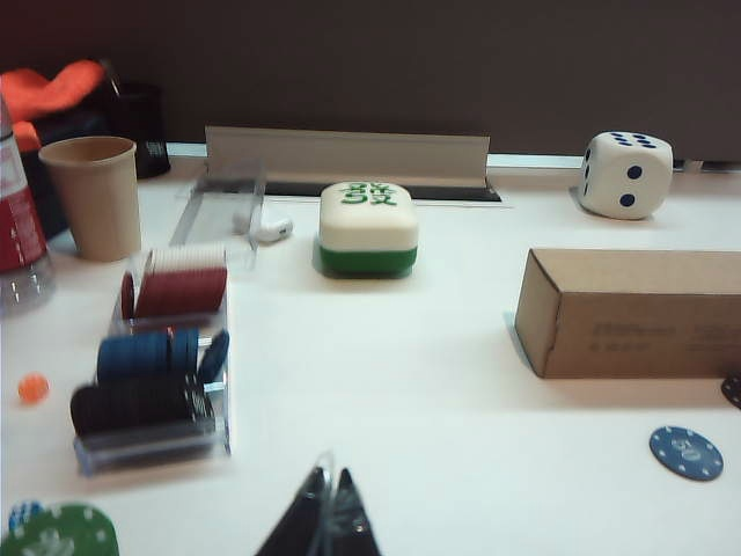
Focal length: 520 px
* **side shift to align with the box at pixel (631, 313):** Right 166 mm.
* **the small orange ball horizontal offset from tool tip:** Left 203 mm.
* **required gripper move to reach the green chip:** Left 137 mm, down 136 mm and forward 86 mm.
* **left/right shift for the paper cup:** Left 230 mm.
* **the white-and-green case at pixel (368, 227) separation from fingertips:** 354 mm.
